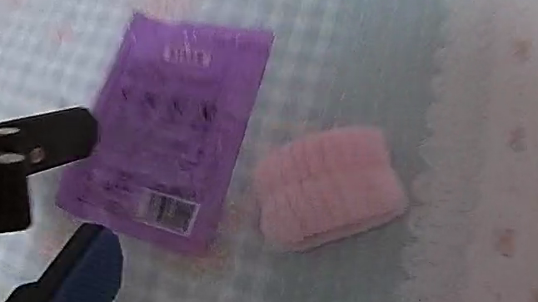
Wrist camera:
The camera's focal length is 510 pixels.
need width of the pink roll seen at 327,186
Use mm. 74 millimeters
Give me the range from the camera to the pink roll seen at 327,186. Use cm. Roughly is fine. 25 centimeters
